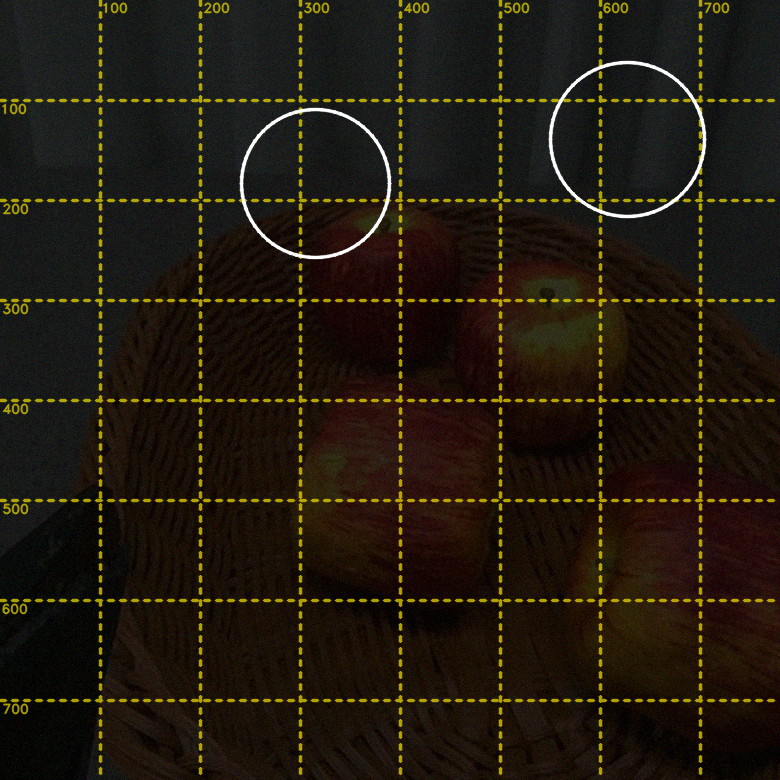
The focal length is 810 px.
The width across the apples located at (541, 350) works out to 6.7 centimeters.
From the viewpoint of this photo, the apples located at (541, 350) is 29.8 centimeters away.
